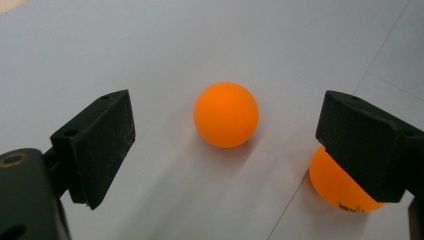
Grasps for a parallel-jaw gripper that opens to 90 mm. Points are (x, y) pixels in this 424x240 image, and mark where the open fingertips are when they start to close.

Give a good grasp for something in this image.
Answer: [[179, 120], [270, 134]]

